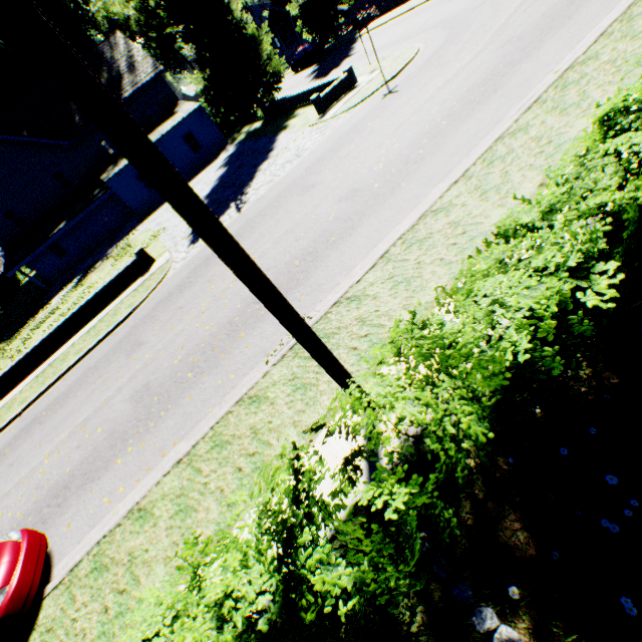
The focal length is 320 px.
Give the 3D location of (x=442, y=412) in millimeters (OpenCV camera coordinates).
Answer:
(890, 670, 2344)

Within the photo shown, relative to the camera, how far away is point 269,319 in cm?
759

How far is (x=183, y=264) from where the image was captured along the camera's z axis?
13.5 meters

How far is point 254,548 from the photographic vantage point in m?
2.52

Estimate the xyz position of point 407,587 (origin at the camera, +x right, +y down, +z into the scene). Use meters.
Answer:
(0.69, 2.12, 2.56)

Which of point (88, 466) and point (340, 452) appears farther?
point (88, 466)

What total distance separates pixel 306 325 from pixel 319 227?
649 cm

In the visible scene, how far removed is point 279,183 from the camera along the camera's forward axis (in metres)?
13.8

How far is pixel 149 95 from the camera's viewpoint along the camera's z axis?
2875 cm

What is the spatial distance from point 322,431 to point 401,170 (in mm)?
7520

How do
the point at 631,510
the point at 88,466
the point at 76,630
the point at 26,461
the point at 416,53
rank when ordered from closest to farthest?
the point at 631,510
the point at 76,630
the point at 88,466
the point at 26,461
the point at 416,53

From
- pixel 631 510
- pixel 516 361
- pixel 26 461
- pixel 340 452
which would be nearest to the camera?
pixel 516 361

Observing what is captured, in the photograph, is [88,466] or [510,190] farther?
[88,466]

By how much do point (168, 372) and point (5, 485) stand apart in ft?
19.4

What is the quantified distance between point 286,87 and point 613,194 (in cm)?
3857

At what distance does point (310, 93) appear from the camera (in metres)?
20.8

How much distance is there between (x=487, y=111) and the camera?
8578mm

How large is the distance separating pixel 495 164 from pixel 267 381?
6.50m

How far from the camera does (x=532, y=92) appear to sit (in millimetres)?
8039

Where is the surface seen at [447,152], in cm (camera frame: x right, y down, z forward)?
(326, -432, 826)

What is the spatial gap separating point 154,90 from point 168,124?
4.81 m

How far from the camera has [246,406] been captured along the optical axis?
19.5ft

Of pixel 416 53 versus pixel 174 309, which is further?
pixel 416 53
